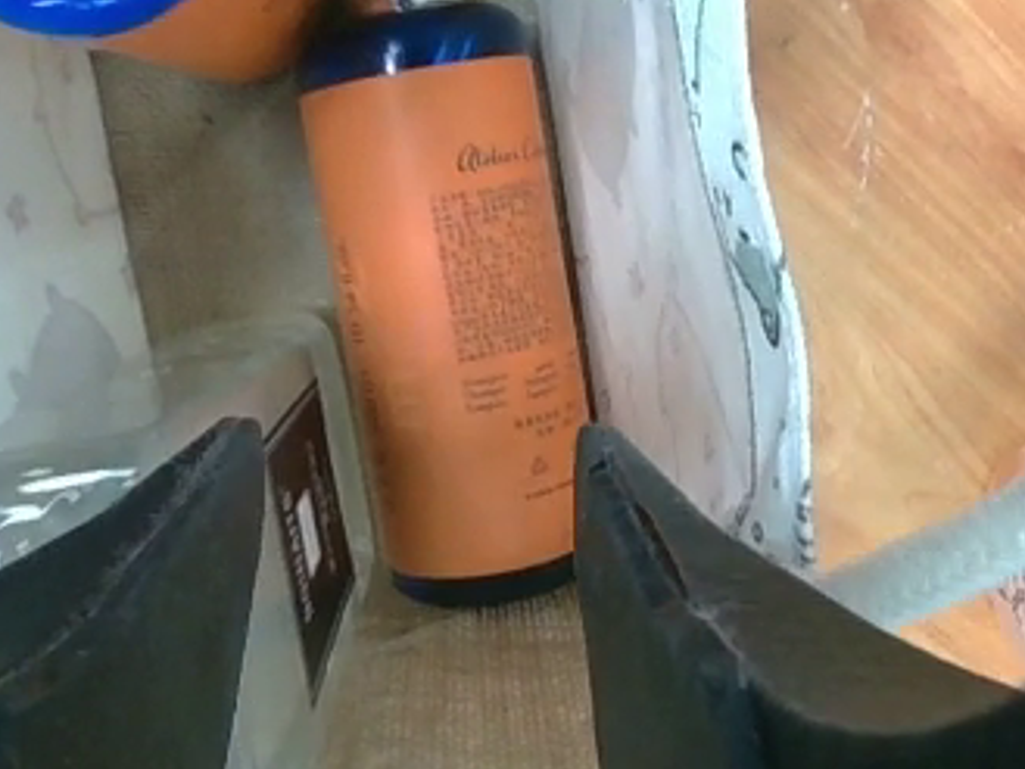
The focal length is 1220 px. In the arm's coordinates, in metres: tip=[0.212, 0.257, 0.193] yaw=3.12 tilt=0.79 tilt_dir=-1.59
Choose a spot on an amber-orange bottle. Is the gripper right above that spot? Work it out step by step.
Amber-orange bottle: at (425, 122)
Where the gripper would land: (439, 337)
Error right in the picture ≈ -0.003 m
Error up in the picture ≈ 0.049 m
Picture right, in the arm's axes = (cos(yaw), sin(yaw)) = (cos(3.12), sin(3.12)) = (-1.000, 0.022)
Picture up, in the arm's axes = (-sin(yaw), cos(yaw)) = (-0.022, -1.000)
Move = error right * picture right + error up * picture up = -0.003 * (-1.000, 0.022) + 0.049 * (-0.022, -1.000) = (0.002, -0.049) m
New position = tip + move = (0.212, 0.257) + (0.002, -0.049) = (0.214, 0.208) m
Distance to move = sqrt(0.002^2 + (-0.049)^2) = 0.049 m
Lined up (within 0.02 m)? 0.049 >= 0.02, so no
